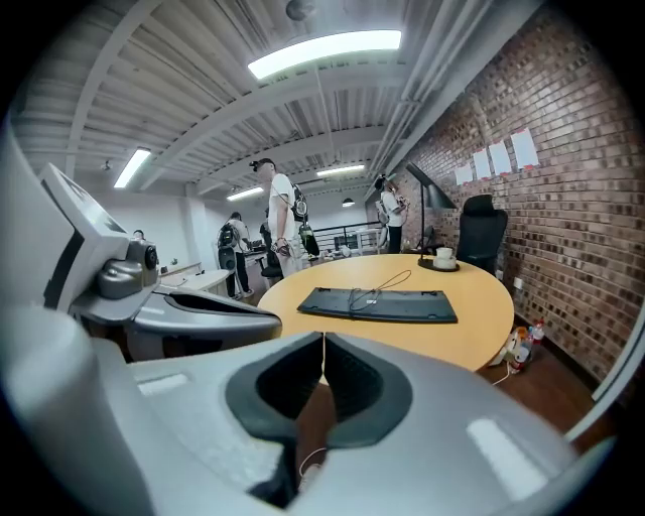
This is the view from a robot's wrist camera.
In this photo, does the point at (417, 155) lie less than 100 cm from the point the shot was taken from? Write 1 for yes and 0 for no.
0
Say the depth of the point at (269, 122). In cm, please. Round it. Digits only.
209
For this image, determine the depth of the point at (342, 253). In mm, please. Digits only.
5037
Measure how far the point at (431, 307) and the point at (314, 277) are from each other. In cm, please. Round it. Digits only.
57
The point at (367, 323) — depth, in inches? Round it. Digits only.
14
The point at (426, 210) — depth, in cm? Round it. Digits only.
249
